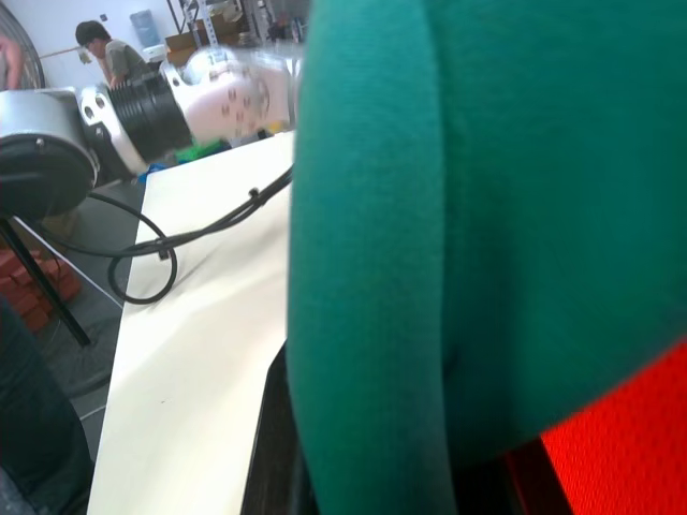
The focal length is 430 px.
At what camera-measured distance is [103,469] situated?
0.249m

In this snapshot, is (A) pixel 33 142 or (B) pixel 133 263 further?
(B) pixel 133 263

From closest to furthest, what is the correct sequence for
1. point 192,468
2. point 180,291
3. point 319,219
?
point 319,219 < point 192,468 < point 180,291

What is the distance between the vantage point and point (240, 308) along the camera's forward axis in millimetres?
346

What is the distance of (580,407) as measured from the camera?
0.205ft

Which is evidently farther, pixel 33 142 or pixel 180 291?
pixel 180 291

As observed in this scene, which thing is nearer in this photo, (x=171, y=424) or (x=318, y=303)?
(x=318, y=303)

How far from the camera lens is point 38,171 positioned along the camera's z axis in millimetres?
250

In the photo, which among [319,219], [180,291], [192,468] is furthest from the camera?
[180,291]

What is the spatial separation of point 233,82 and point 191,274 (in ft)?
0.617

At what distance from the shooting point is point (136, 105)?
28.3 centimetres

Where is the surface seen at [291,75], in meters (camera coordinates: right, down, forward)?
(-0.036, -0.138, 0.321)

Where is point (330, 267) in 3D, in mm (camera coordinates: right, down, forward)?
(-1, 1, 51)

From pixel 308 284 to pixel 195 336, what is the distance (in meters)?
0.304

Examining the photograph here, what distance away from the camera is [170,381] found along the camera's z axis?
0.981ft

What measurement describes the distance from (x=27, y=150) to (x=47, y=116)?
29mm

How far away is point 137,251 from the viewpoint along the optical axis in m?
0.403

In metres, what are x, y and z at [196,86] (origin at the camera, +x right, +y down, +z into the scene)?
(-0.100, -0.120, 0.296)

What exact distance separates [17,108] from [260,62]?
6.24 inches

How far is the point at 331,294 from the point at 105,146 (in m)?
0.287

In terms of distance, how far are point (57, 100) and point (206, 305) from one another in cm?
18.2

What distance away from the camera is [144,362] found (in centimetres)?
31.9

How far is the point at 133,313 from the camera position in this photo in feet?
1.227
